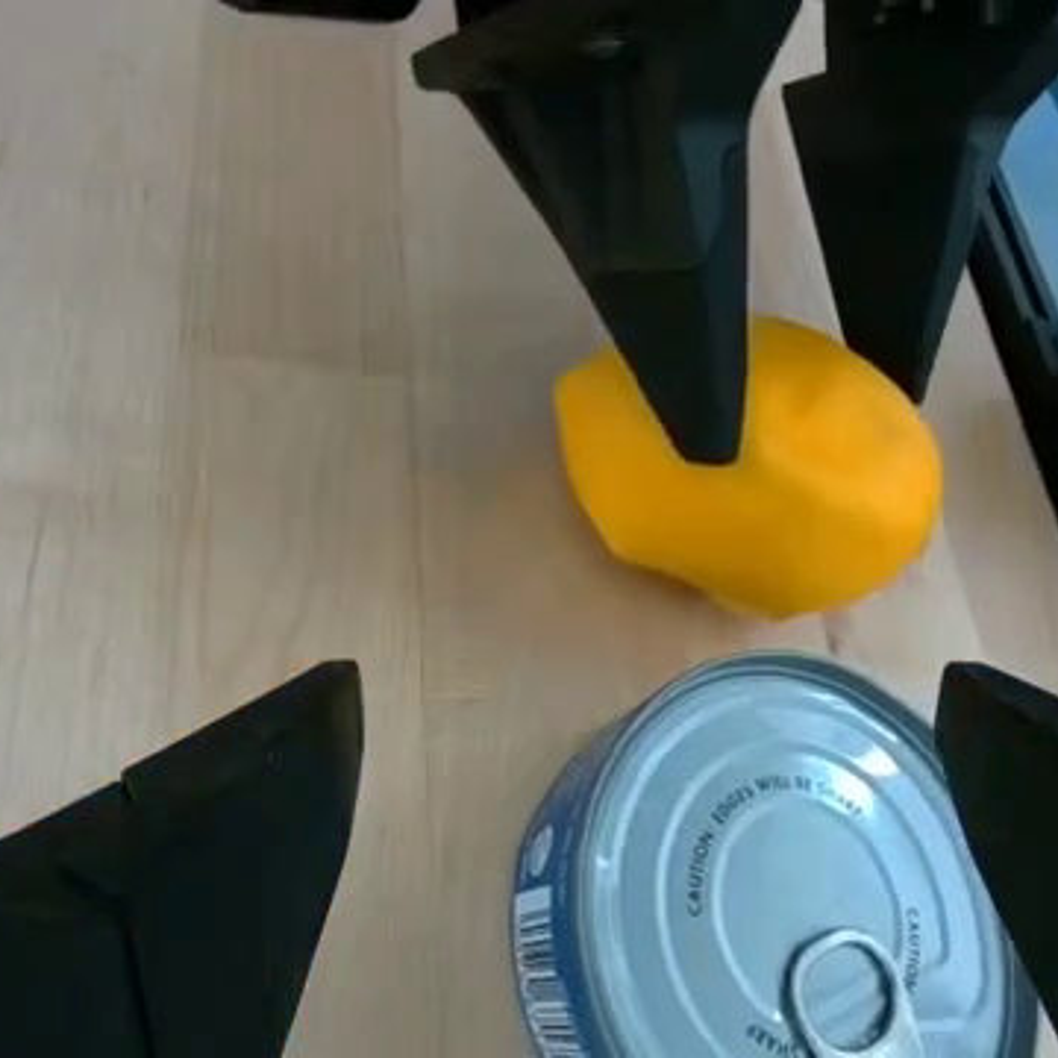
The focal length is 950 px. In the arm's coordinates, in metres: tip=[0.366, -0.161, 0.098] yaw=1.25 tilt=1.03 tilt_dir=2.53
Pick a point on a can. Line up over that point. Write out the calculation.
Can: at (780, 886)
Spot straight below the gripper: (424, 877)
Error right in the picture ≈ 0.052 m
Error up in the picture ≈ -0.003 m
Picture right, in the arm's axes = (cos(yaw), sin(yaw)) = (cos(1.25), sin(1.25)) = (0.315, 0.949)
Picture up, in the arm's axes = (-sin(yaw), cos(yaw)) = (-0.949, 0.315)
Move = error right × picture right + error up × picture up = 0.052 × (0.315, 0.949) + (-0.003) × (-0.949, 0.315) = (0.019, 0.048) m
Target = tip + move = (0.366, -0.161) + (0.019, 0.048) = (0.385, -0.113) m
Length of the move = √(0.019² + 0.048²) = 0.052 m
Already lined up (within 0.02 m)? 0.052 ≥ 0.02, so no
